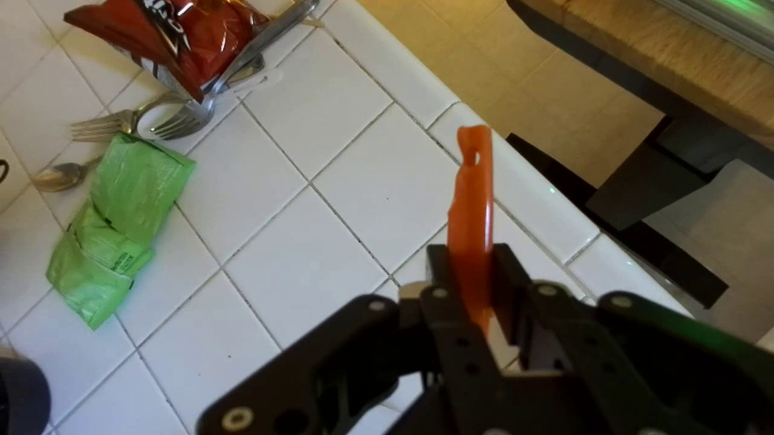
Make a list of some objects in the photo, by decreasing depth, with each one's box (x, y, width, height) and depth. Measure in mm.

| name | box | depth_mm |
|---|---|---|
| silver fork | [71, 92, 116, 51] | 462 |
| silver spoon | [31, 156, 71, 36] | 457 |
| silver fork | [151, 0, 168, 140] | 427 |
| green packet | [90, 134, 105, 112] | 421 |
| green packet | [68, 199, 86, 79] | 416 |
| green packet | [47, 231, 85, 99] | 411 |
| red snack bag | [64, 0, 204, 102] | 397 |

